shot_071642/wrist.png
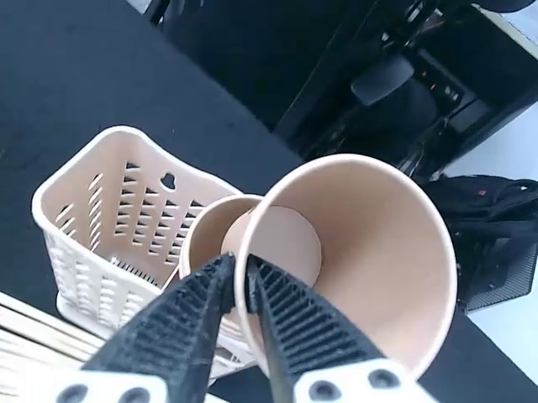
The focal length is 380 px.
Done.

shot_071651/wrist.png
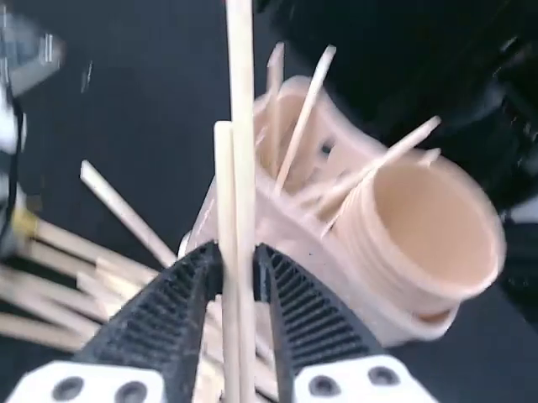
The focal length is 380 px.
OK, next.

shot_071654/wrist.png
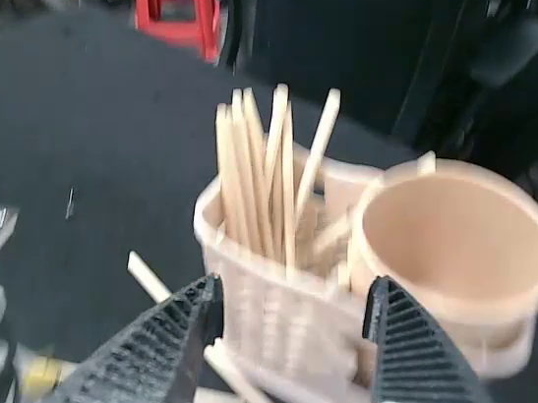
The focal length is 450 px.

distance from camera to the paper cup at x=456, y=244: 9.0 inches.
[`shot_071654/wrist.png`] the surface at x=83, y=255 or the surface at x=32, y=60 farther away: The surface at x=32, y=60.
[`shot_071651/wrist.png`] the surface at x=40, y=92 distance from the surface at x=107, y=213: 5.2 inches.
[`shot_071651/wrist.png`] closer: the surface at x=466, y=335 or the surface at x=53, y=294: The surface at x=53, y=294.
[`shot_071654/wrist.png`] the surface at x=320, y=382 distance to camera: 11.0 inches.
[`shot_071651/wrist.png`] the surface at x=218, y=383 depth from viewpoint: 10.9 inches.
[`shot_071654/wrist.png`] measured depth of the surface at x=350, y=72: 25.7 inches.
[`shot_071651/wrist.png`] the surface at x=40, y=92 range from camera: 13.4 inches.
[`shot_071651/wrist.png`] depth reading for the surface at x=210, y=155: 14.6 inches.
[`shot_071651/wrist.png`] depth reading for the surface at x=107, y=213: 12.2 inches.
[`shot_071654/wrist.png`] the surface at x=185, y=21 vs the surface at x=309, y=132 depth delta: 41.5 inches.
